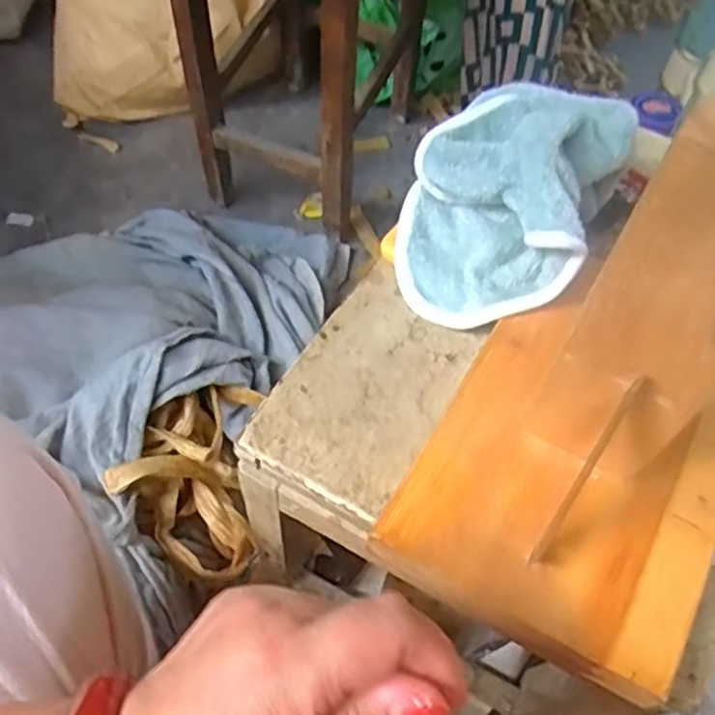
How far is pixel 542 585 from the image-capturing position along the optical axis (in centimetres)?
31.9

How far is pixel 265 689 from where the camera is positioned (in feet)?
0.688

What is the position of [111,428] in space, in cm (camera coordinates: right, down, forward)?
(-26.1, 7.5, 76.8)

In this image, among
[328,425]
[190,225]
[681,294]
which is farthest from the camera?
[190,225]

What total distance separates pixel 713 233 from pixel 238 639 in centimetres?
18.7

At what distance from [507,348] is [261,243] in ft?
2.159

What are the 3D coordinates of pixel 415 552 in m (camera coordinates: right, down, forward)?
(0.026, 0.088, 0.325)

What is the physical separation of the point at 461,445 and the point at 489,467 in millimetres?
17

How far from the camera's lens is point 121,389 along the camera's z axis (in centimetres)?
76.7

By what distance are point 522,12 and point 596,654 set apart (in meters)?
0.825

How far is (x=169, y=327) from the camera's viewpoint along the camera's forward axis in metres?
0.802

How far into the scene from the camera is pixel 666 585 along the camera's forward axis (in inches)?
12.63

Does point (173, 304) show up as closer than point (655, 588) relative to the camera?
No

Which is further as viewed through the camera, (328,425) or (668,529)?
(328,425)

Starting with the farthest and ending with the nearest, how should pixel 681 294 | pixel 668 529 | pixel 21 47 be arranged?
pixel 21 47 > pixel 668 529 > pixel 681 294

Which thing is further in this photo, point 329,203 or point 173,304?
point 329,203

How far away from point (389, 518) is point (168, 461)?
0.483 meters

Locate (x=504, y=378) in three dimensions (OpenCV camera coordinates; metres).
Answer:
(0.076, 0.011, 0.374)

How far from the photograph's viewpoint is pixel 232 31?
3.548 ft

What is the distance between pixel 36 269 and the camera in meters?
0.933

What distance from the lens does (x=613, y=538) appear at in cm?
33.1

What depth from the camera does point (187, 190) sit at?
1.081m

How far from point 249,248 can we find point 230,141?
0.460 ft
